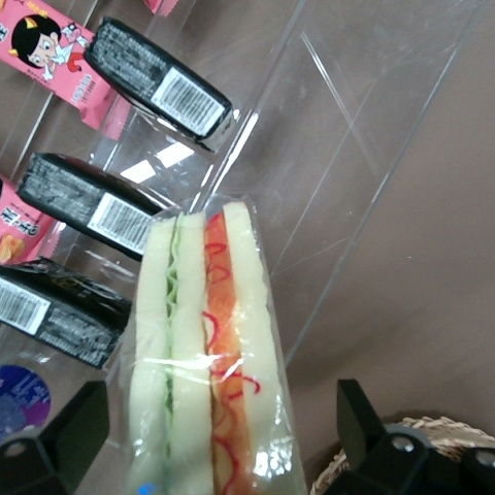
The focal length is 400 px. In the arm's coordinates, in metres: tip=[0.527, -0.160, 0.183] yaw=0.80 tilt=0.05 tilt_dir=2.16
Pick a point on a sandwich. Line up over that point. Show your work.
Sandwich: pixel (210, 428)
Spot straight below the gripper: (226, 384)
Gap right in the image ≈ -0.002 m
Gap up in the image ≈ -0.001 m
Image right, in the arm's axes = (cos(yaw), sin(yaw)) = (cos(0.80), sin(0.80)) = (0.697, 0.717)
Image up, in the arm's axes = (-sin(yaw), cos(yaw)) = (-0.717, 0.697)
Move = gap right × image right + gap up × image up = -0.002 × (0.697, 0.717) + (-0.001) × (-0.717, 0.697) = (-0.001, -0.002) m
Goal = tip + move = (0.527, -0.160) + (-0.001, -0.002) = (0.526, -0.162) m
Distance to move = √((-0.001)² + (-0.002)²) = 0.002 m
Lined up to begin with (within 0.02 m)? 0.002 < 0.02, so yes
